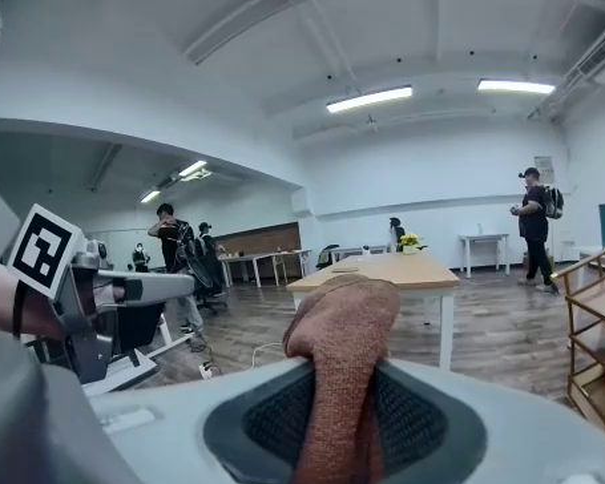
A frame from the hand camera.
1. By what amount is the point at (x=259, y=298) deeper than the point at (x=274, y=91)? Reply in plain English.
Estimated 0.8 meters.
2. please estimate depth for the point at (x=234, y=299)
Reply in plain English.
The depth is 3.8 meters.
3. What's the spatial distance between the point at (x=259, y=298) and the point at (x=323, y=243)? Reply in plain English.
I get 1.8 meters.
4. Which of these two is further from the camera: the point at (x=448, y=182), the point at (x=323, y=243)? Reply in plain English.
The point at (x=323, y=243) is the more distant one.
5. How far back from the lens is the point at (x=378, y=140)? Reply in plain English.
It's about 3.6 meters away.
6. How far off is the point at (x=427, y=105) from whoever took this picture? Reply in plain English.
It's 2.8 meters away.
